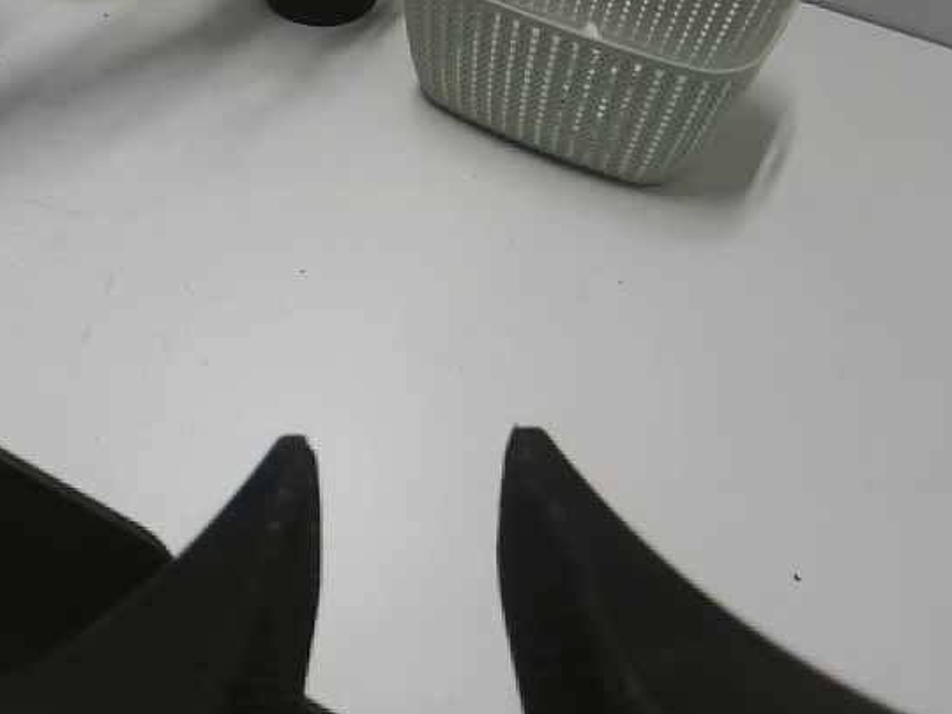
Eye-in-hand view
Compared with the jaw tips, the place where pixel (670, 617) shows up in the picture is lower.
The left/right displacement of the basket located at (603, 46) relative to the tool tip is 9.8 centimetres right.
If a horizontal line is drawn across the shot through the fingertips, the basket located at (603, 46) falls above it.
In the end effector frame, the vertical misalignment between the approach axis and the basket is 1.8 centimetres up.
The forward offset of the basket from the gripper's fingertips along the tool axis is 34.2 centimetres.
